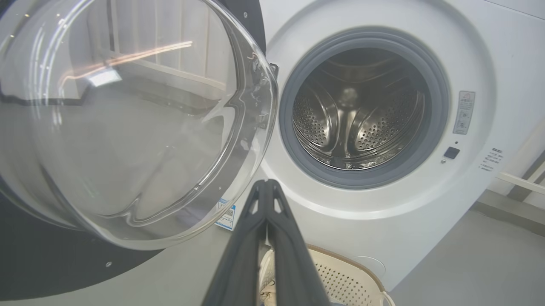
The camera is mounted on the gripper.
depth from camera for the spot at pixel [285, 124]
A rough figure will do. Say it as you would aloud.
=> Four hundred fifty-six millimetres
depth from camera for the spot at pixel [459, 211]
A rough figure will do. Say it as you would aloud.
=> Four hundred twenty-five millimetres
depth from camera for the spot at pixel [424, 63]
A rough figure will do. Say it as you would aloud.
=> Three hundred forty-eight millimetres
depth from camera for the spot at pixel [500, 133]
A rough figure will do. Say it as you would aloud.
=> Three hundred fifty millimetres
